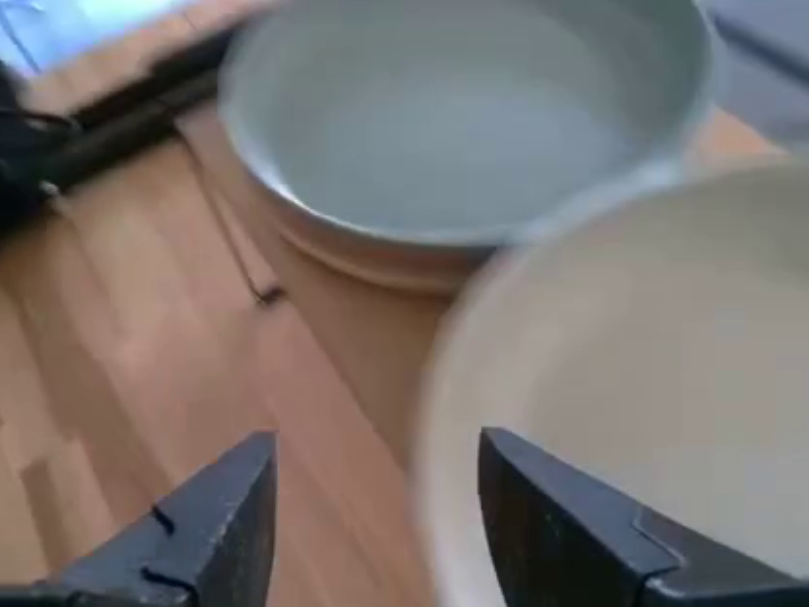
In the left-right direction, the whitish plate @ [716, 386] is displaced from the claw by 100 mm right.
Along the camera's viewing axis, the whitish plate @ [716, 386] is 174 mm out.
